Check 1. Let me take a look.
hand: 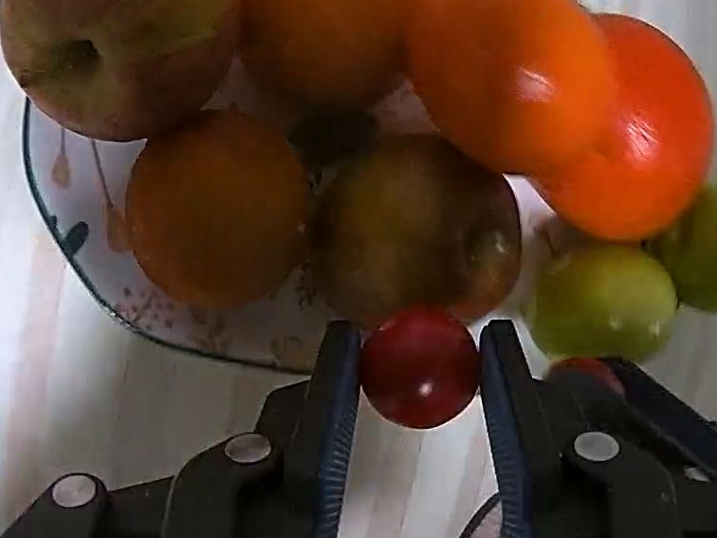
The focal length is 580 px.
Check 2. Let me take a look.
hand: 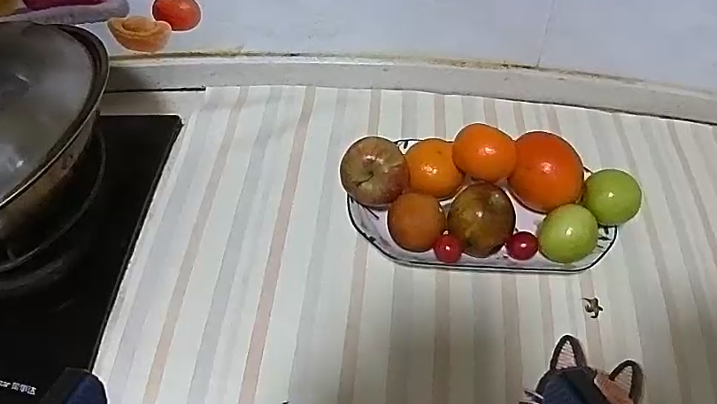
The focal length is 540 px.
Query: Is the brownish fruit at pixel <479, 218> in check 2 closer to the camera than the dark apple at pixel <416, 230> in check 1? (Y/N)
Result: N
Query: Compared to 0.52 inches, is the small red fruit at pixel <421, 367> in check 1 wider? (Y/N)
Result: Y
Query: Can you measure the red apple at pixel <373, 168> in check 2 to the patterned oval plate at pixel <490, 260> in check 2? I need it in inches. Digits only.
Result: 5.5
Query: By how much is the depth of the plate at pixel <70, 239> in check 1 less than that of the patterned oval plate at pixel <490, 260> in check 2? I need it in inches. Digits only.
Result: 13.7
